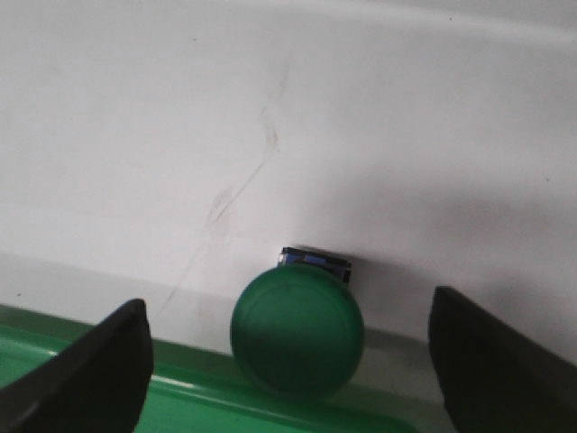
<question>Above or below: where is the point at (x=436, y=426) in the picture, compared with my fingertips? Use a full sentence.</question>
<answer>The point at (x=436, y=426) appears below the fingertips in the picture.</answer>
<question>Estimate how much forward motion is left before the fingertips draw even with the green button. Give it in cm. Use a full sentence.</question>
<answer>Projected onto the approach axis, the distance from the fingertips to the green button comes to 0.8 cm.</answer>
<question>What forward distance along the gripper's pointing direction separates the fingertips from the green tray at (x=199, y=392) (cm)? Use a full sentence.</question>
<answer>The approach depth from the fingertips to the green tray is about 4.1 cm.</answer>
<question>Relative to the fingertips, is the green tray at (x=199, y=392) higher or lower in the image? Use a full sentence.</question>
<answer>The green tray at (x=199, y=392) is lower in the image.</answer>
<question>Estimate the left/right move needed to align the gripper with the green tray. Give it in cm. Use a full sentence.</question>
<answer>The left/right gap between the gripper fingers and the green tray measures 3.7 cm to the left.</answer>
